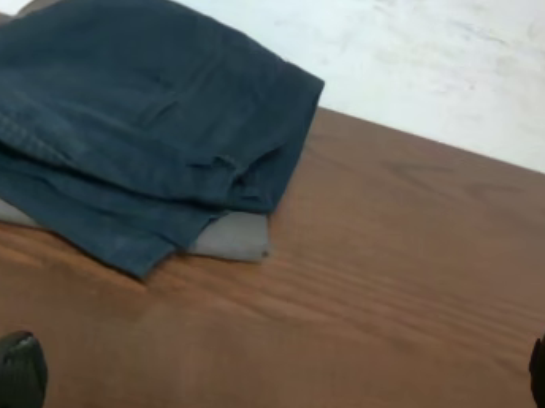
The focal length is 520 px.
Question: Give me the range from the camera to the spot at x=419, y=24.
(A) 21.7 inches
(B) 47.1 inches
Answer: A

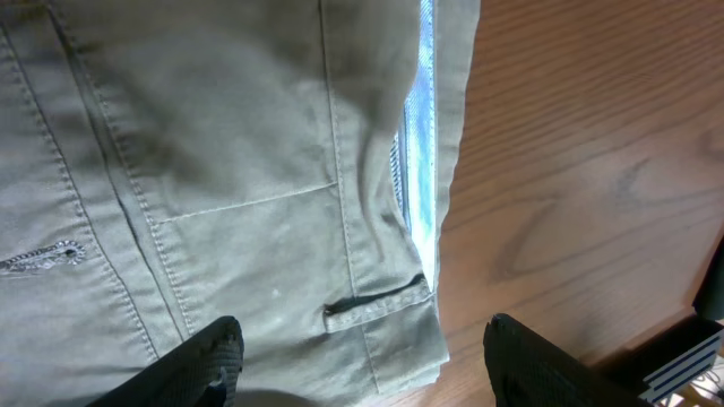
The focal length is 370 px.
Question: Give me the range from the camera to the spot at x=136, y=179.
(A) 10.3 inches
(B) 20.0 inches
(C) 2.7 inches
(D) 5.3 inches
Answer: D

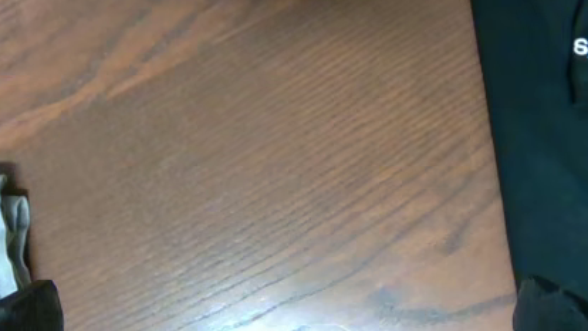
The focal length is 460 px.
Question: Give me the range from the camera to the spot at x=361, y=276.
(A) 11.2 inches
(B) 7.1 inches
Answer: A

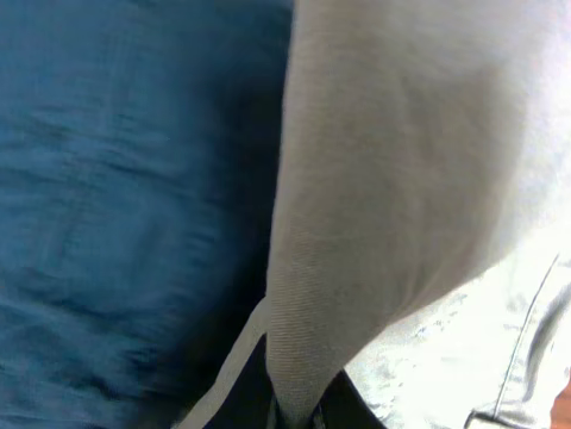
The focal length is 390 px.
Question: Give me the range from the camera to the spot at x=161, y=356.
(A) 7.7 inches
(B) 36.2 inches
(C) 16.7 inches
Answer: A

